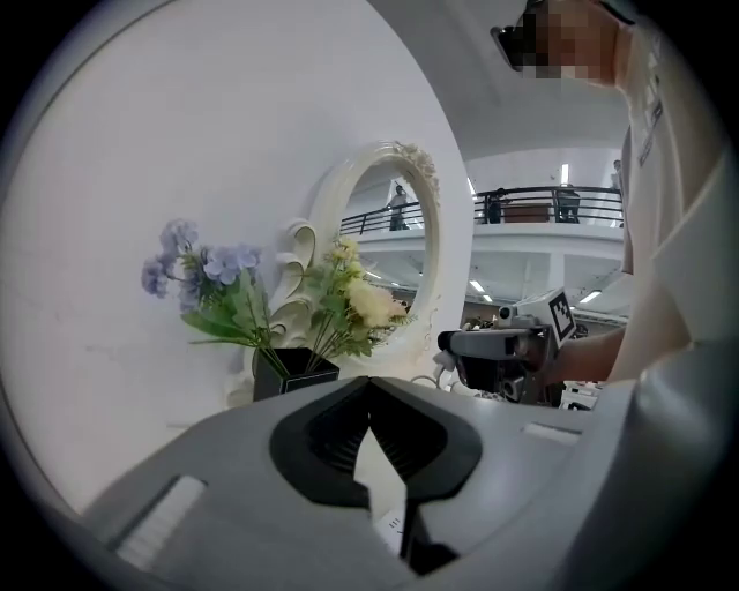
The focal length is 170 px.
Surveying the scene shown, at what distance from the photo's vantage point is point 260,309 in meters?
0.201

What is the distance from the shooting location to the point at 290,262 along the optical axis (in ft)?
0.900

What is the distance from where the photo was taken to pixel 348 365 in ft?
1.322

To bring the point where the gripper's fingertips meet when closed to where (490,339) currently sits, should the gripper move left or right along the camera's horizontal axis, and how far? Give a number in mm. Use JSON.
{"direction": "right", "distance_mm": 122}

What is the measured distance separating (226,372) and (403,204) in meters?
0.656

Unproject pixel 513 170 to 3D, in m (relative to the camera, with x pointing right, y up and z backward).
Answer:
(3.617, 3.134, -3.103)

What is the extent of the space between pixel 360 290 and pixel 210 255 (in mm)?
204

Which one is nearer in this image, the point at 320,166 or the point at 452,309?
the point at 320,166

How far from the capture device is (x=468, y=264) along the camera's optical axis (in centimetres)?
110.3

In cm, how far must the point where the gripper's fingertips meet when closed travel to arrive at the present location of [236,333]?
17.2

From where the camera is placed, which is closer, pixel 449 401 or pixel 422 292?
pixel 449 401

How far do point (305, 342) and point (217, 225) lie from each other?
9.37 inches

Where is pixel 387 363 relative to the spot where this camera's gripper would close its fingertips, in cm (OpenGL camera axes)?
(4.4, -16.1, -40.3)

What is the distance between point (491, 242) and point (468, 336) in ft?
12.596

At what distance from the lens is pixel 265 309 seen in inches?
8.32

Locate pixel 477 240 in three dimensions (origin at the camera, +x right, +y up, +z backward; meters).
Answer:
(2.113, 1.048, -3.046)

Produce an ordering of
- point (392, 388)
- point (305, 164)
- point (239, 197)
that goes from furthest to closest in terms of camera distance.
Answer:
point (305, 164) → point (239, 197) → point (392, 388)

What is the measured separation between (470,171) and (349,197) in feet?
17.305

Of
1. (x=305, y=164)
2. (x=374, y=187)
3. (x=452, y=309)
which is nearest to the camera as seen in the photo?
(x=305, y=164)

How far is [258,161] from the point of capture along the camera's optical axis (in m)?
0.222

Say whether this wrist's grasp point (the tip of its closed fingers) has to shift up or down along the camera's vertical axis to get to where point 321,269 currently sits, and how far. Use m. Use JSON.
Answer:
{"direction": "up", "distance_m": 0.092}

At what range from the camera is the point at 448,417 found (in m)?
0.056

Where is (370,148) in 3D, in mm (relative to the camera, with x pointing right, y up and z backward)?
(-1, 361, -357)

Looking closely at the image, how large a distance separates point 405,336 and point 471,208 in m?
1.172

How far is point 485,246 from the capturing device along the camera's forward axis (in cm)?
305.2

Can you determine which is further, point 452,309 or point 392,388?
point 452,309

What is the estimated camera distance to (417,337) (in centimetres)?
63.9
